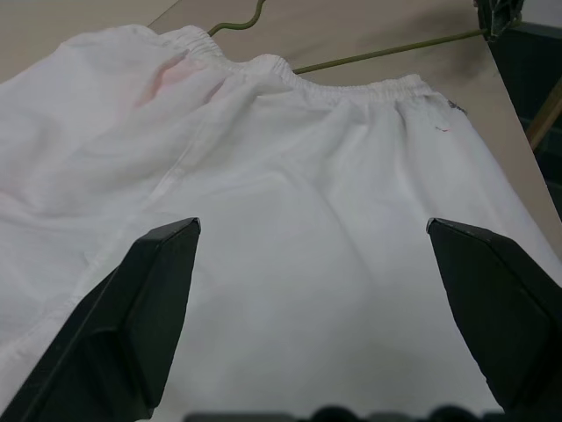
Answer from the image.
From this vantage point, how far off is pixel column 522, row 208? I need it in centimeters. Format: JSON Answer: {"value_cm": 19.6}
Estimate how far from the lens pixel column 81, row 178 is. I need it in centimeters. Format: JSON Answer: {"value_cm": 20.4}
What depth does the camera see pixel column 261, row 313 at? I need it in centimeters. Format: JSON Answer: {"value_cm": 15.5}
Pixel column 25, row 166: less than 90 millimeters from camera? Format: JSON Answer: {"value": false}
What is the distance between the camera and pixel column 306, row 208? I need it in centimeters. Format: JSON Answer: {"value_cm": 19.5}
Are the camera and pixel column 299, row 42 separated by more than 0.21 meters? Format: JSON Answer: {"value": true}
